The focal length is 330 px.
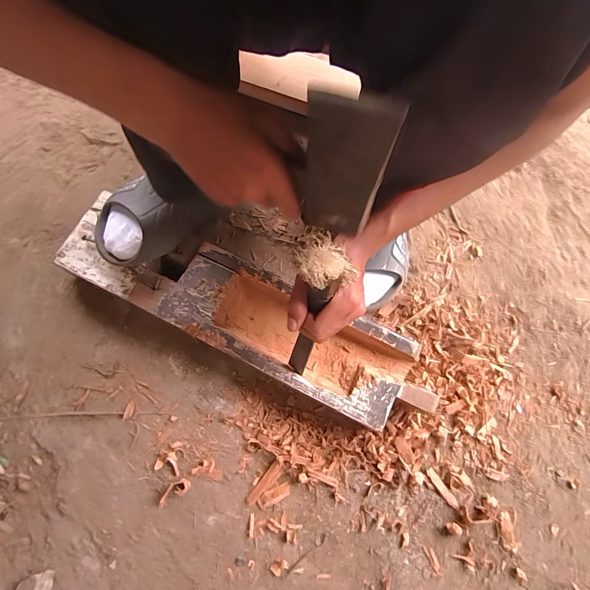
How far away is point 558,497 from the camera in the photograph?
1.521 feet

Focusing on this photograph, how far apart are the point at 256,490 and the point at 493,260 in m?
0.522

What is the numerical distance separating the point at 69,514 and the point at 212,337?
310mm

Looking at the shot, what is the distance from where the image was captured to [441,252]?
1.880ft

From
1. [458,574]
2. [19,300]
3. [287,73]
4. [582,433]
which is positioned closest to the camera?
[458,574]

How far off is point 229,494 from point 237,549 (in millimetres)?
65

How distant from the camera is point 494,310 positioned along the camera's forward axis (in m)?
0.545

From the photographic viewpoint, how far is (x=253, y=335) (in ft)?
1.641

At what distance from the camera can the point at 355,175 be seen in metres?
0.246

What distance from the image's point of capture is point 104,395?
1.629ft

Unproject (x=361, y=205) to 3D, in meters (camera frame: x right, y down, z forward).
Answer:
(0.052, -0.070, 0.260)

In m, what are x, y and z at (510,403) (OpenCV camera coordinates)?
(0.327, 0.164, 0.504)

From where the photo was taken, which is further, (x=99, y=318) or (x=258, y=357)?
(x=99, y=318)

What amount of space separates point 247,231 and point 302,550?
0.485 meters

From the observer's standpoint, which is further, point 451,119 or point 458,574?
point 458,574

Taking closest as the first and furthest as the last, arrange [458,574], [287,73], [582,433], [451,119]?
[451,119] < [458,574] < [582,433] < [287,73]

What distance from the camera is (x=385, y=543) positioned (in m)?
0.443

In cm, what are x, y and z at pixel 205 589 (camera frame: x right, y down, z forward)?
(-11.5, 38.0, 42.8)

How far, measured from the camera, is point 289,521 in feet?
1.484

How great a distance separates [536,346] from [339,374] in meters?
0.324

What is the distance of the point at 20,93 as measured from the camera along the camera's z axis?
0.662 metres

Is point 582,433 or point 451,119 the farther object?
point 582,433

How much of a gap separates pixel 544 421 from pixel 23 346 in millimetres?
810
